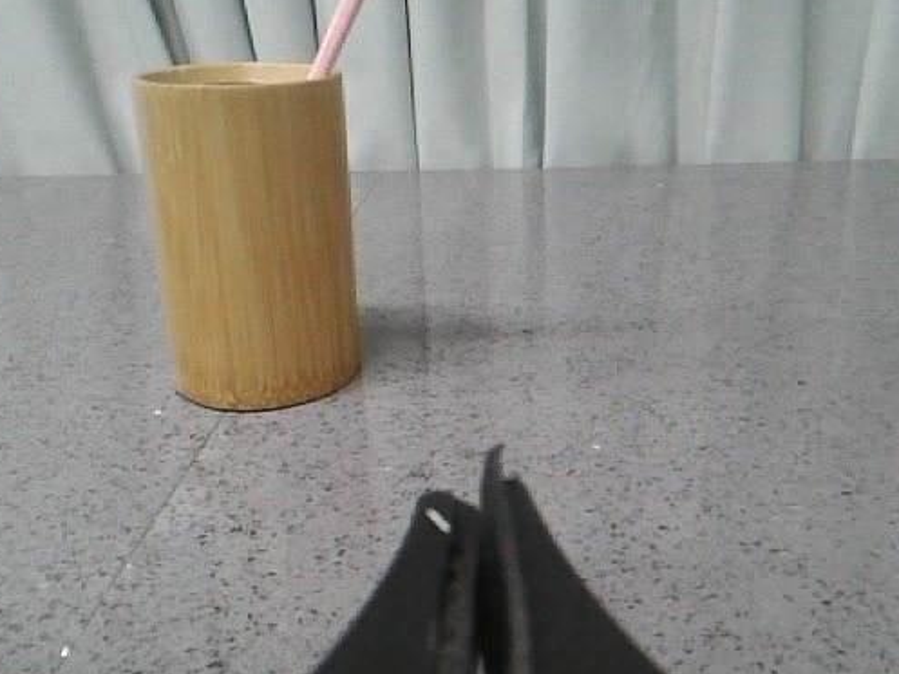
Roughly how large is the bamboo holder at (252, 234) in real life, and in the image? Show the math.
Real size: about 15.0 cm
Edges: (236, 64), (268, 408)
Apparent size = sqrt((268 - 236)^2 + (408 - 64)^2) = 345 px
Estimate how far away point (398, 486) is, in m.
0.31
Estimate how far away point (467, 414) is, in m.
0.36
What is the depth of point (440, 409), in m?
0.36
